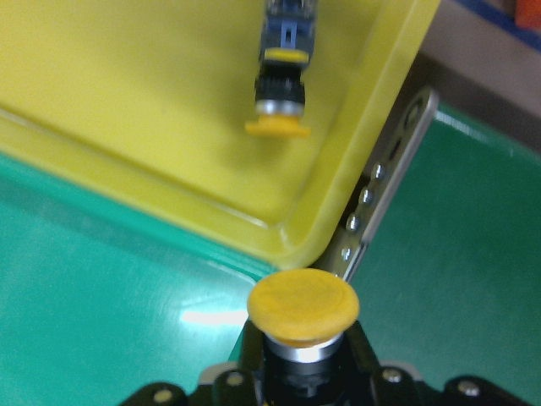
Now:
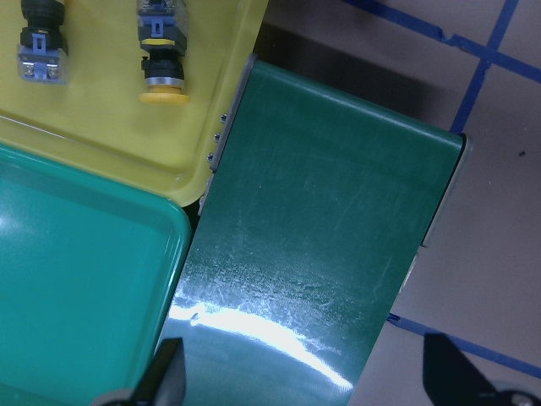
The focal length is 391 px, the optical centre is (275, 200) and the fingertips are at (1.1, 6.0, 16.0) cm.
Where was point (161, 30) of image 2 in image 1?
[292, 40]
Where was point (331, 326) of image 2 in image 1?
out of view
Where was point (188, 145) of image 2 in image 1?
[288, 188]
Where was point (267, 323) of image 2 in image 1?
out of view
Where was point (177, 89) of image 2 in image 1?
[295, 117]
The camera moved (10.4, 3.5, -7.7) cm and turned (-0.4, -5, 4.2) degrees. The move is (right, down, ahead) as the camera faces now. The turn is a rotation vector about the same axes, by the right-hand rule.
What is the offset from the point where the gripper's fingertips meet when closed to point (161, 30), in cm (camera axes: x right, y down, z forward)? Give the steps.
Match in image 1: (292, 40)
Lens distortion: small
Without the rotation = (292, 40) rotated by (0.4, 5, -4.2) degrees = (314, 34)
Parallax in x = 314 - 161 = 153 px
Pixels from centre = 314 - 275 = 39 px
Depth = (focal length * move right - pixels from centre * move ahead) / parallax = (391 * 10.4 - 39 * (-7.7)) / 153 = (4066.4 - (-300.3)) / 153 = 4366.7 / 153 = 28.5 cm
Right of the camera = (x - centre x) * depth / focal length = (161 - 275) * 28.5 / 391 = -8.3 cm
Down from the camera = (y - centre y) * depth / focal length = (30 - 200) * 28.5 / 391 = -12.4 cm
Offset = (right, down, depth) - fingertips = (-8.3, -12.4, 28.5) - (1.1, 6.0, 16.0) = (-9.4, -18.4, 12.5) cm
If I closed now, would that point be between the fingertips? no
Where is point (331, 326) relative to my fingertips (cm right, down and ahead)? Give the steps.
Match in image 1: out of view, so can't triangulate
Depth by eye: about 28.5 cm
Right of the camera = (x - centre x) * depth / focal length = (331 - 275) * 28.5 / 391 = 4.1 cm
Down from the camera = (y - centre y) * depth / focal length = (326 - 200) * 28.5 / 391 = 9.2 cm
Offset = (right, down, depth) - fingertips = (4.1, 9.2, 28.5) - (1.1, 6.0, 16.0) = (3.0, 3.2, 12.5) cm
If I closed now, would that point be between the fingertips? no
